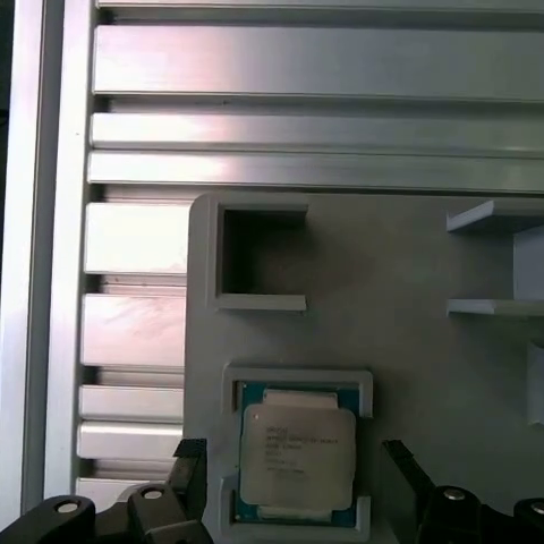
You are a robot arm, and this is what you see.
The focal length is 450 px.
**Does the small square silvery-grey cpu fit in 2 centimetres of space side to side? Reply YES or NO.**
NO

